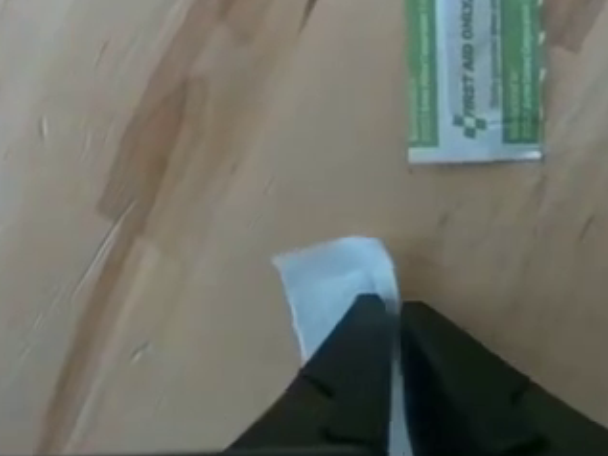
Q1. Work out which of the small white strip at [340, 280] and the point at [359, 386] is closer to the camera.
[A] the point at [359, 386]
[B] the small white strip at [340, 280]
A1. [A] the point at [359, 386]

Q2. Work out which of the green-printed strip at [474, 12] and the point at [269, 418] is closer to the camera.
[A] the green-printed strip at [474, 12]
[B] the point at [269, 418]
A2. [B] the point at [269, 418]

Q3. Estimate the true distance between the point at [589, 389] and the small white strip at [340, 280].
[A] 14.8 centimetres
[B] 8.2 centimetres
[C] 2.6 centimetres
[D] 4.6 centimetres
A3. [D] 4.6 centimetres

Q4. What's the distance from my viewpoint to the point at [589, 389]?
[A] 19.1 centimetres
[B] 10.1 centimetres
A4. [B] 10.1 centimetres

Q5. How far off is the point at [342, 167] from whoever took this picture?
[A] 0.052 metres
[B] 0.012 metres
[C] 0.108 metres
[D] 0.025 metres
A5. [C] 0.108 metres

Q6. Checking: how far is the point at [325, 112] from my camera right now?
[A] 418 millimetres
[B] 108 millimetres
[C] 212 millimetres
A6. [B] 108 millimetres

